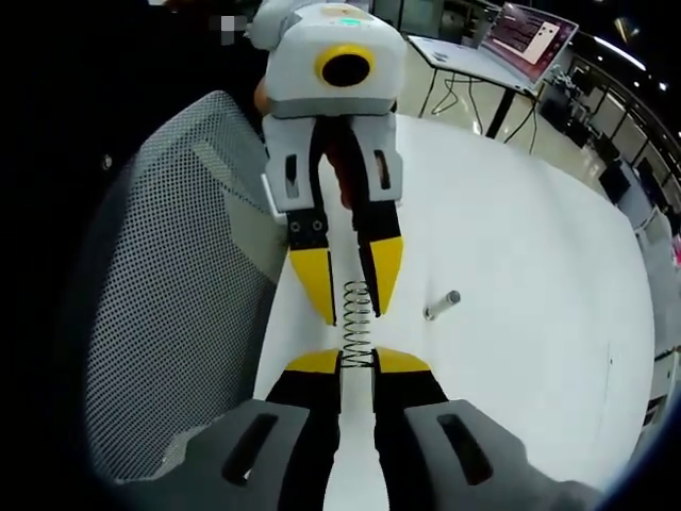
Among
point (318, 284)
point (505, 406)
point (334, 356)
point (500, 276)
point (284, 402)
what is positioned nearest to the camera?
point (284, 402)

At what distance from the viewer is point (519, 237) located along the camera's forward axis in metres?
0.266

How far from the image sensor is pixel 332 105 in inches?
3.96

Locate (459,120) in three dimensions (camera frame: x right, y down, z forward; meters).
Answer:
(0.949, -1.136, 1.514)

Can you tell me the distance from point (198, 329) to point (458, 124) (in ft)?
6.734

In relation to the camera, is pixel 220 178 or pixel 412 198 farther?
pixel 412 198

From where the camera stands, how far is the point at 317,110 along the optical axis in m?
0.104

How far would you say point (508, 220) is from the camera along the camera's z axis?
0.280m

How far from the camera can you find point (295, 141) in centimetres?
11.2

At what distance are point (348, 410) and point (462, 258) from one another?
210 millimetres

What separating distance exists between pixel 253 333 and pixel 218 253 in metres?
0.100

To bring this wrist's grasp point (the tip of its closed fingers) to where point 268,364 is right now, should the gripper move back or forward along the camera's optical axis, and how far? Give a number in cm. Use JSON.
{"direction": "forward", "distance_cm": 6.6}

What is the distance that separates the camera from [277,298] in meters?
0.226

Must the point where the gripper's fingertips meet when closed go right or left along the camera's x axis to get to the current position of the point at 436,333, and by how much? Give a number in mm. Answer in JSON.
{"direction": "right", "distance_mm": 86}

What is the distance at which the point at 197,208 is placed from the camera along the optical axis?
0.167m

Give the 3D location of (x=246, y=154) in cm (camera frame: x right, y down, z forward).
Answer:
(-10.9, -10.6, 20.8)

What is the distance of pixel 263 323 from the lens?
25.0 cm

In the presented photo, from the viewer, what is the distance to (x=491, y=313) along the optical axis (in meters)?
0.215

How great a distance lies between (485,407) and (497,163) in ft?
1.362

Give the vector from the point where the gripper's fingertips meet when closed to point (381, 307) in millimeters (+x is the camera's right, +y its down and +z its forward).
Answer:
(18, -27, 18)

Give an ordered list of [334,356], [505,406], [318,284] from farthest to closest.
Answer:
[505,406]
[318,284]
[334,356]

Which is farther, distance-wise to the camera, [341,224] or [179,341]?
[341,224]

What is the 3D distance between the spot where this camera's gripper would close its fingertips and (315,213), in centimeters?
8.7

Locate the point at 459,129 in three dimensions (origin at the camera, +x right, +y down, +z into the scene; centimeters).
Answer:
(24.2, -27.1, 39.5)

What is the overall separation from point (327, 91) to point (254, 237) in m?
0.195

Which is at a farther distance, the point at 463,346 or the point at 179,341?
the point at 463,346

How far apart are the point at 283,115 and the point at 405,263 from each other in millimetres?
193
